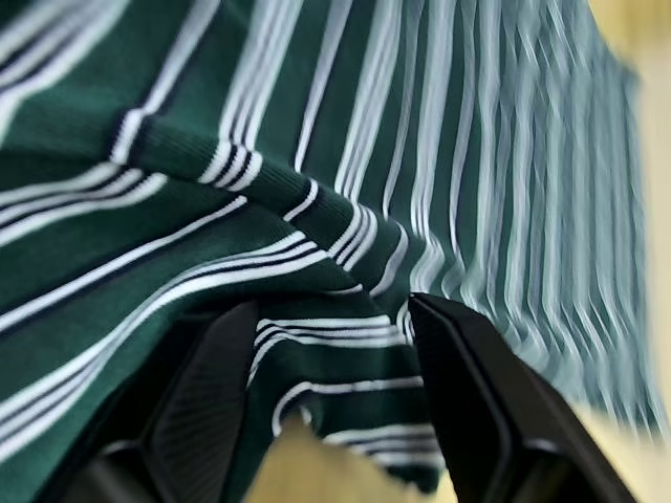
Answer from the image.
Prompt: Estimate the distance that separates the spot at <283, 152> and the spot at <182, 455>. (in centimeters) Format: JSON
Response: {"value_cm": 8.4}

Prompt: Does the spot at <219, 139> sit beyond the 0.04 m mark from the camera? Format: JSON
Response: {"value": true}

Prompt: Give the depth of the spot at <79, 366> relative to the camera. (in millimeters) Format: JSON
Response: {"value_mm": 75}

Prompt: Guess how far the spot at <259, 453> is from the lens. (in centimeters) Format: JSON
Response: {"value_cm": 9.1}

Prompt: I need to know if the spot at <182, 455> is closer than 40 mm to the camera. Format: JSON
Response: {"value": false}

